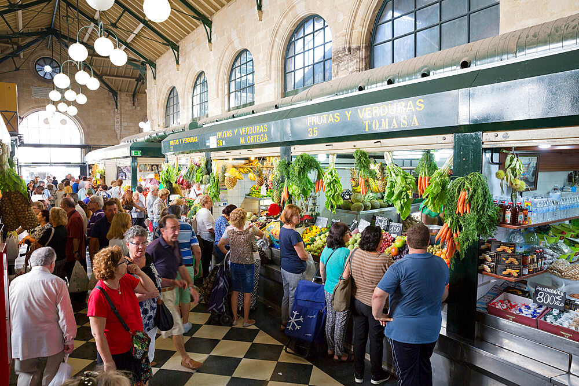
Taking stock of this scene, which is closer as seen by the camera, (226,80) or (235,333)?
(235,333)

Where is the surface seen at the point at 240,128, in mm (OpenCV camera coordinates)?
(-778, -1031, 5602)

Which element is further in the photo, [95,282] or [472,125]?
[95,282]

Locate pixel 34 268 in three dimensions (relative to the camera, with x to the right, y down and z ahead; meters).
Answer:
(-2.03, 0.60, 2.81)

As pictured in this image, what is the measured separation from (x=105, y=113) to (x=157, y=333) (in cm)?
2190

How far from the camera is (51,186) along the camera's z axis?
8250 mm

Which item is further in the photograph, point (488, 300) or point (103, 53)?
point (103, 53)

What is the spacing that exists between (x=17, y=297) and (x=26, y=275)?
18 centimetres

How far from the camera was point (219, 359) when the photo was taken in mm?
3883

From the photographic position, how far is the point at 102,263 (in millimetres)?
2498

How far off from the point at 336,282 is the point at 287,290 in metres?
1.04

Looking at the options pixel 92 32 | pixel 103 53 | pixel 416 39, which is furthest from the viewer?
pixel 92 32

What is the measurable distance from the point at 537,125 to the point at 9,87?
6.40 meters

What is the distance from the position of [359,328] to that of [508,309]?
1.32 metres

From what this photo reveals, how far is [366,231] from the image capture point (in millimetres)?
3250

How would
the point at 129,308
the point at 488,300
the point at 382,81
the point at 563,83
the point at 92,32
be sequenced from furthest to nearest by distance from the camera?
the point at 92,32
the point at 382,81
the point at 488,300
the point at 129,308
the point at 563,83

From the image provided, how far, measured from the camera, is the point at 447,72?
3.15m

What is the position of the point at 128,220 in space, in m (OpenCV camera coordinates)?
(-2.06, 0.36, 4.51)

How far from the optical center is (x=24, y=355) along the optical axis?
2725 mm

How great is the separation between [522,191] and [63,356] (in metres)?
4.38

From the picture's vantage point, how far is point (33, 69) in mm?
20250

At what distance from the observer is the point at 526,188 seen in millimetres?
3494

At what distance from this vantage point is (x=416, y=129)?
3107 millimetres
